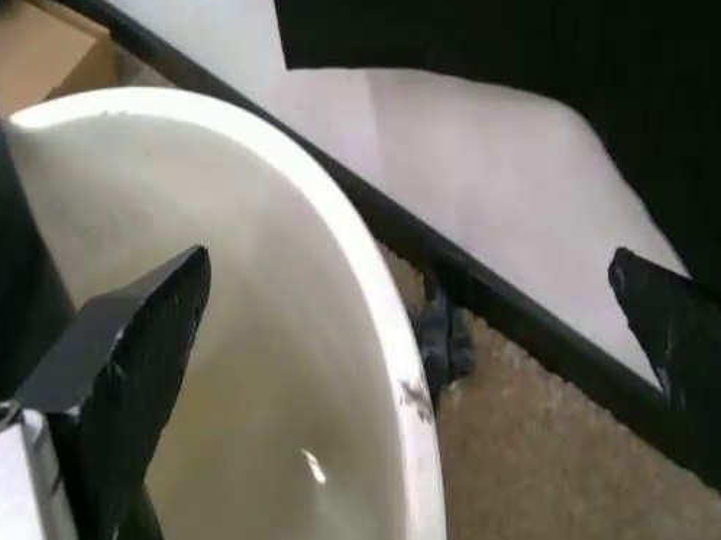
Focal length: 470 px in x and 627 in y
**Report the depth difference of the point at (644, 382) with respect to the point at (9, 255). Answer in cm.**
17

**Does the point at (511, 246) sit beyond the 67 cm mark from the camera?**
No.

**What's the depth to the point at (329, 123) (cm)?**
41

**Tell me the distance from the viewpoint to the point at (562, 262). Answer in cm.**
32

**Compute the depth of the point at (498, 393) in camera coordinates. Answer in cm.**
40

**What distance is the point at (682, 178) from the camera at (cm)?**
19

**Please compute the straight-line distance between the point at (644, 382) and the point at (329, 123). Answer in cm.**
29

